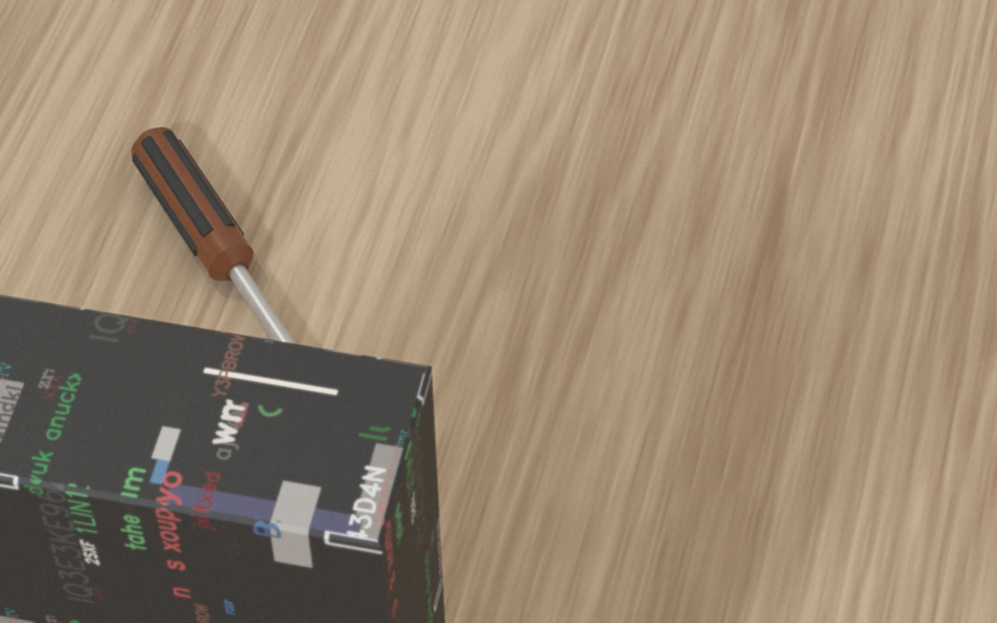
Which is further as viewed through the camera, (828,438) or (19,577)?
(828,438)

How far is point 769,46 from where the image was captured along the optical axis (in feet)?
2.178

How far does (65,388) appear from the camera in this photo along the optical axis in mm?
383

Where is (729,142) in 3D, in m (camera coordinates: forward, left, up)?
(0.644, -0.061, 0.045)

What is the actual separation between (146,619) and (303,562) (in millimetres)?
40

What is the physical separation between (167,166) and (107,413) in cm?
25.0

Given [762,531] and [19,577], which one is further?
[762,531]

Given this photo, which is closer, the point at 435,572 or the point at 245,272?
the point at 435,572

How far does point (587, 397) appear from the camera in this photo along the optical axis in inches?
23.42

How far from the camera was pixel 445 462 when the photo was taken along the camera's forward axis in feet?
1.915

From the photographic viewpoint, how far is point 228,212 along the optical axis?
0.621m

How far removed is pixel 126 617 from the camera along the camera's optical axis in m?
0.401

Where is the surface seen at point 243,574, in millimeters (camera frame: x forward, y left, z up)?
(381, 40, -41)

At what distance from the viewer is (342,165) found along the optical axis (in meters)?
0.640

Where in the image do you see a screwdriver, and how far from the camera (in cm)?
[202, 219], 61.2 cm

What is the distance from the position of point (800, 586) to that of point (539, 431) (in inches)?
2.91

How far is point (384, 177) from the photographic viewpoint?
2.090 ft

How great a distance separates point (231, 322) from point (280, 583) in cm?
23.4
